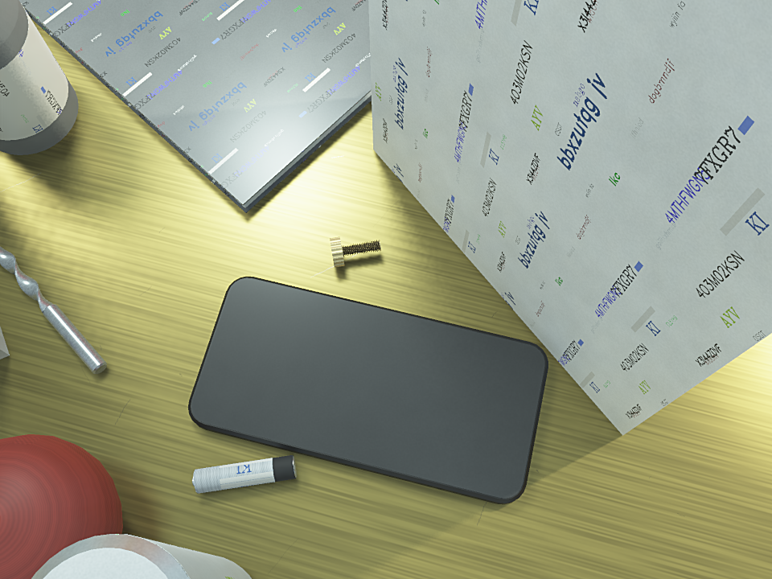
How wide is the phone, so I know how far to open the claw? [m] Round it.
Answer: 0.08 m
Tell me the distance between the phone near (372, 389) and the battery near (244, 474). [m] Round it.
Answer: 0.07 m
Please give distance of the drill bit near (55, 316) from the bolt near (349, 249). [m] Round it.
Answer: 0.14 m
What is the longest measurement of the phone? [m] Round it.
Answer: 0.16 m
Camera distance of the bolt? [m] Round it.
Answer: 0.40 m
